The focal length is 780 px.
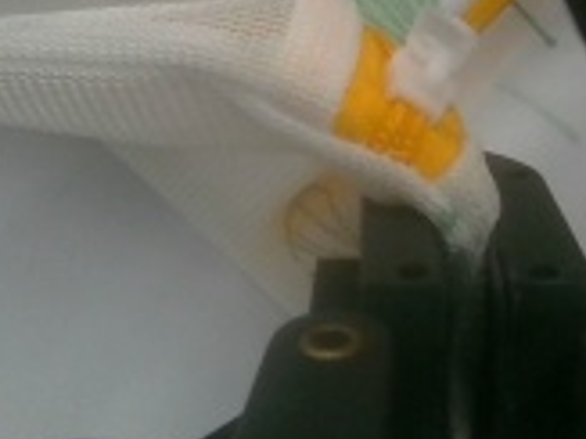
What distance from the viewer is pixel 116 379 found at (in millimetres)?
130

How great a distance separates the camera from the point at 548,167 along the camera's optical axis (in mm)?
161

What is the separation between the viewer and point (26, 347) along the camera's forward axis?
0.13 metres

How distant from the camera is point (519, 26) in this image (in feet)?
0.55

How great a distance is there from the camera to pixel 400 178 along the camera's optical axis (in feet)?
0.30

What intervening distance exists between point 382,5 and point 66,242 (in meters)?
0.08

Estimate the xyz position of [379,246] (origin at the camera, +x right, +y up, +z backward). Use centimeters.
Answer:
(1.0, -0.3, -8.6)

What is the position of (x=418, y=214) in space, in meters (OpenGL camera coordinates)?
(0.016, 0.001, -0.094)

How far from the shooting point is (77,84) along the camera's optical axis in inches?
3.64

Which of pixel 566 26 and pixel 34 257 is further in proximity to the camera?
pixel 566 26

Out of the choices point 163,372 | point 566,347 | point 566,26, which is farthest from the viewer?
point 566,26

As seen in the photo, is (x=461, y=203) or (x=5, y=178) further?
(x=5, y=178)

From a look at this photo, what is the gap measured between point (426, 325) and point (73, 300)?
7.3 cm

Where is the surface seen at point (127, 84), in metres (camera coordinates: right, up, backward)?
(-0.019, 0.016, -0.091)

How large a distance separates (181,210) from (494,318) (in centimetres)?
6.0

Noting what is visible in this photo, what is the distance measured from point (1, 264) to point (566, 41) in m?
0.12

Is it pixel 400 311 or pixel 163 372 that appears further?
pixel 163 372

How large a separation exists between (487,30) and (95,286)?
0.10m

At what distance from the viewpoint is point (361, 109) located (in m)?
0.09

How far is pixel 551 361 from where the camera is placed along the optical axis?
76mm

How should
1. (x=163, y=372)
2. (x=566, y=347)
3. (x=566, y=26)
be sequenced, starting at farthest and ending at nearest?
(x=566, y=26), (x=163, y=372), (x=566, y=347)

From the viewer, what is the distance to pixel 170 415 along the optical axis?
0.13 m
